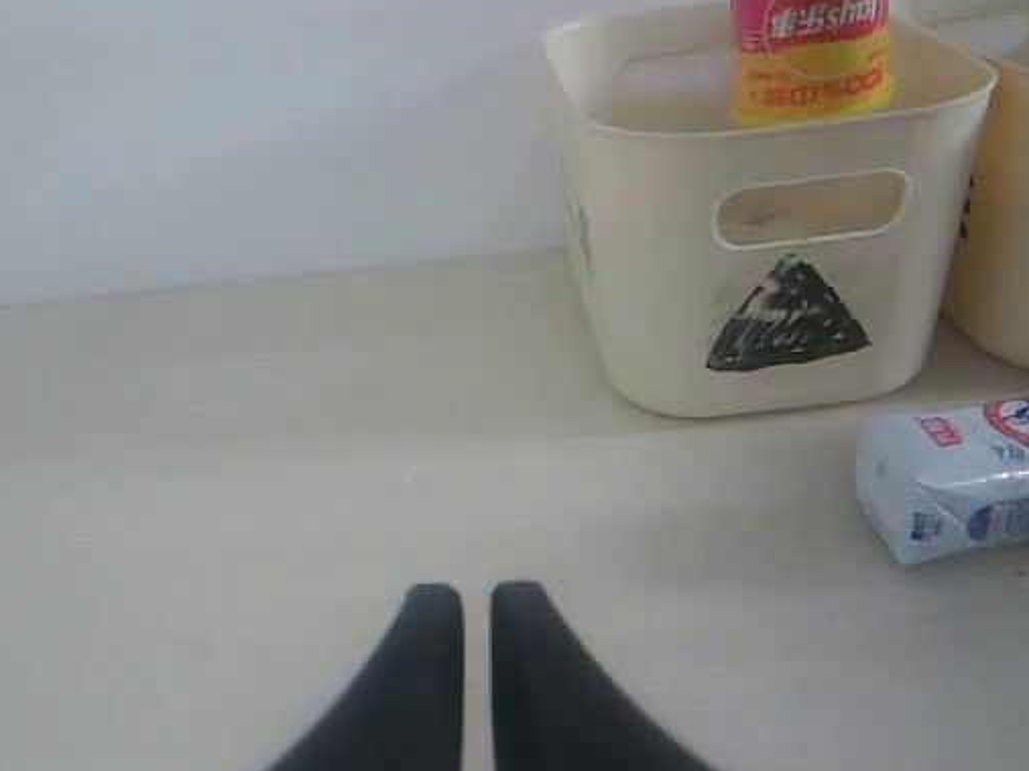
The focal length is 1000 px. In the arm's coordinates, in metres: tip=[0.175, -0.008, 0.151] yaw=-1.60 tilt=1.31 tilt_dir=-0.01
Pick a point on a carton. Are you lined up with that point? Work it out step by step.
Carton: at (999, 466)
Going straight down, the gripper lands: below the image
Offset right in the image ≈ 0.171 m
Offset up in the image ≈ 0.198 m
Image right, in the arm's axes = (cos(yaw), sin(yaw)) = (cos(-1.60), sin(-1.60)) = (-0.029, -1.000)
Image up, in the arm's axes = (-sin(yaw), cos(yaw)) = (1.000, -0.029)
Move = offset right × image right + offset up × image up = 0.171 × (-0.029, -1.000) + 0.198 × (1.000, -0.029) = (0.193, -0.177) m
Target = tip + move = (0.175, -0.008) + (0.193, -0.177) = (0.368, -0.185) m
Distance to move = √(0.193² + (-0.177)²) = 0.262 m
Lined up (within 0.02 m)? 0.262 ≥ 0.02, so no
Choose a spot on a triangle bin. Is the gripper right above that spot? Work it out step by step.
Triangle bin: at (788, 245)
Going straight down, the gripper lands: below the image
Offset right in the image ≈ 0.121 m
Offset up in the image ≈ 0.306 m
Image right, in the arm's axes = (cos(yaw), sin(yaw)) = (cos(-1.60), sin(-1.60)) = (-0.029, -1.000)
Image up, in the arm's axes = (-sin(yaw), cos(yaw)) = (1.000, -0.029)
Move = offset right × image right + offset up × image up = 0.121 × (-0.029, -1.000) + 0.306 × (1.000, -0.029) = (0.302, -0.130) m
Target = tip + move = (0.175, -0.008) + (0.302, -0.130) = (0.477, -0.138) m
Distance to move = √(0.302² + (-0.130)²) = 0.329 m
Lined up (within 0.02 m)? 0.329 ≥ 0.02, so no
